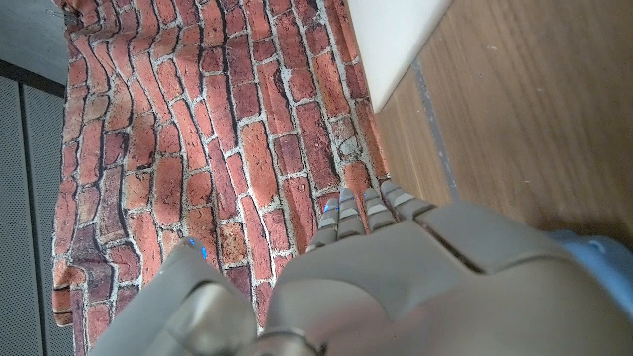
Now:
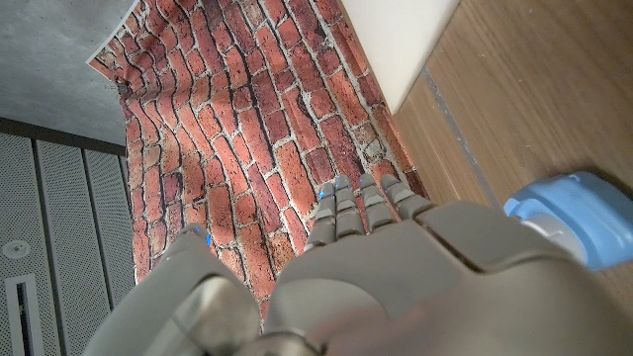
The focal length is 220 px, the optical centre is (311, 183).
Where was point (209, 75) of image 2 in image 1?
[179, 26]
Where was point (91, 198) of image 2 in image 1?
[25, 143]
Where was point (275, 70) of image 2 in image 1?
[256, 37]
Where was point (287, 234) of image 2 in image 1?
[241, 224]
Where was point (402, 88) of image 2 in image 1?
[388, 83]
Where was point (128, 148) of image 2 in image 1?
[68, 92]
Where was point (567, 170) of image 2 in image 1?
[578, 227]
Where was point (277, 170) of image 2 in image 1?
[239, 151]
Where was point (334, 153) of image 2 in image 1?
[306, 144]
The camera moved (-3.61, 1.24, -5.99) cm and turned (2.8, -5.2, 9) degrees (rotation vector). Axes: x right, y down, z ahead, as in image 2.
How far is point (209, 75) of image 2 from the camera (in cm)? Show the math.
In image 1: (179, 26)
Lens distortion: small, but non-square pixels can throw off triangulation
Estimated depth ≈ 80.5 cm
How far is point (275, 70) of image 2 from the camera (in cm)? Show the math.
In image 1: (256, 37)
Lens distortion: small, but non-square pixels can throw off triangulation
Estimated depth ≈ 70.9 cm
